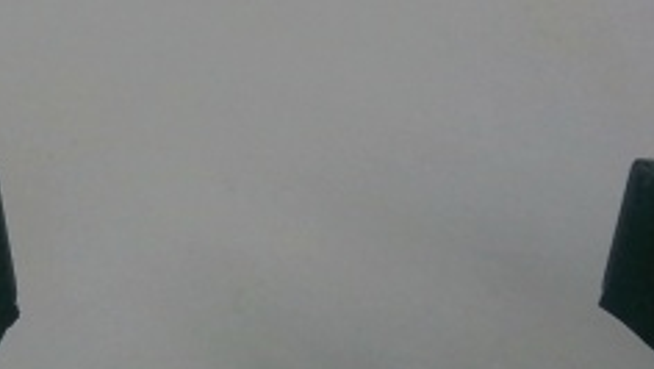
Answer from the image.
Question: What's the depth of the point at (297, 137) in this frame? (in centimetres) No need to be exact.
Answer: ~21 centimetres

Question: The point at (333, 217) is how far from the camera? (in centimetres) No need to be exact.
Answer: ~19 centimetres

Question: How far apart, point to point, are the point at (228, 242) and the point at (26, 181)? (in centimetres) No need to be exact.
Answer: ~9 centimetres

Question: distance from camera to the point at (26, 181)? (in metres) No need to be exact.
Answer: ~0.21 metres

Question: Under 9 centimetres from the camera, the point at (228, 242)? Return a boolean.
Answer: False

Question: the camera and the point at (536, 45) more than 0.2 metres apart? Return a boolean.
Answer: True

